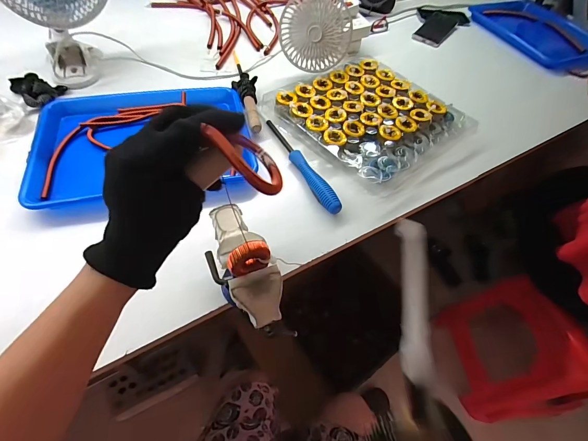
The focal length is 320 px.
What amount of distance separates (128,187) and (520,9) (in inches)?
49.98

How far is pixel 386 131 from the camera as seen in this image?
575 mm

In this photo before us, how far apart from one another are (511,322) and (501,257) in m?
0.313

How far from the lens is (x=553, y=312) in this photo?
77.8 cm

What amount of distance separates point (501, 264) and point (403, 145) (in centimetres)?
82.7

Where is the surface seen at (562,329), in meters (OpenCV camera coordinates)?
(0.633, 0.256, 0.763)

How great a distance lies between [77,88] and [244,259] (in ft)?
1.891

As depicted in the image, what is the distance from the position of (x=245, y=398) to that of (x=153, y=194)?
484mm

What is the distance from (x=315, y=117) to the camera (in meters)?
0.580

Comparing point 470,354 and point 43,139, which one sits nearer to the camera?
point 43,139

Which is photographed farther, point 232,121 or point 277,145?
point 277,145

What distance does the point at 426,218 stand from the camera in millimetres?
1418

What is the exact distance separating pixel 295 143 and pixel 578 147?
0.757m

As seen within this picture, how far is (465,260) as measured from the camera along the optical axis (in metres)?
1.291

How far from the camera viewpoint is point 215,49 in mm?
761

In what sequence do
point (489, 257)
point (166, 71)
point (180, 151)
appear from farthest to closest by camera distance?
1. point (489, 257)
2. point (166, 71)
3. point (180, 151)

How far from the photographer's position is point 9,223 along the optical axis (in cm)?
53.1

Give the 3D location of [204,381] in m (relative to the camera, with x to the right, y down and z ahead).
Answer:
(-0.275, 0.496, 0.996)

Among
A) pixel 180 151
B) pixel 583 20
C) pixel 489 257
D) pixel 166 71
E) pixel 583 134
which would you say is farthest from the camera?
pixel 489 257

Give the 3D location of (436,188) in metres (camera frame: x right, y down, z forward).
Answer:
(0.238, -0.053, 0.541)

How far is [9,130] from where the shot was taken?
0.550 metres

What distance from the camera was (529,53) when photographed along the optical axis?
2.829 ft

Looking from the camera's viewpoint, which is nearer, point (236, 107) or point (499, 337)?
point (236, 107)
